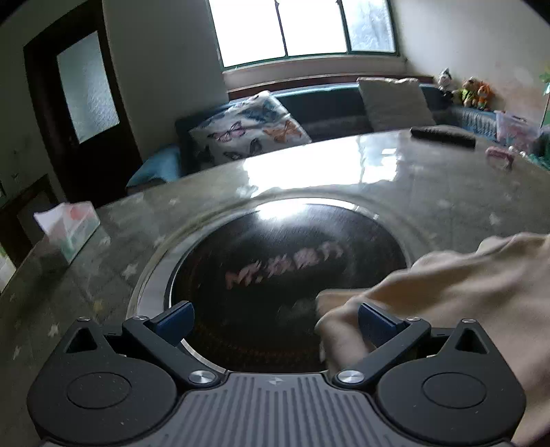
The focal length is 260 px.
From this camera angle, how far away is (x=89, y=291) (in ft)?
0.80

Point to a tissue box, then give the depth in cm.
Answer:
[69, 227], 31.1 cm

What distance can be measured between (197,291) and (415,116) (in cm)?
200.2

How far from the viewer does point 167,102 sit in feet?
4.93

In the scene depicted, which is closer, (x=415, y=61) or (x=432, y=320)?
(x=432, y=320)

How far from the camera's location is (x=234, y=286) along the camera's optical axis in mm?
222

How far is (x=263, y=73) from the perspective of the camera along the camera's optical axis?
1996mm

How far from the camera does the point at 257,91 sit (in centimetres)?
181.6

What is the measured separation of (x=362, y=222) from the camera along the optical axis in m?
0.26

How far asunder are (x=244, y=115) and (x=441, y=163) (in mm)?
1307

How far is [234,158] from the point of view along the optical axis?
1310mm

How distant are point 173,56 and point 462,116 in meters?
2.28

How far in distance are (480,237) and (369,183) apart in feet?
0.55

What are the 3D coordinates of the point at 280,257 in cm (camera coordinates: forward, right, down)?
(24.3, 0.4, 1.5)

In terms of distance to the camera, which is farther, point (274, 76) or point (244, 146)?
point (274, 76)

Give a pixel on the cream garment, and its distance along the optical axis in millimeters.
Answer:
[447,292], 141 millimeters

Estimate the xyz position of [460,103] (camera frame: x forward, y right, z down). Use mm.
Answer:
(1520, 1576, -1178)

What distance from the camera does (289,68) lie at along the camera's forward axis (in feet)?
6.57

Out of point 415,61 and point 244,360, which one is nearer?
point 244,360
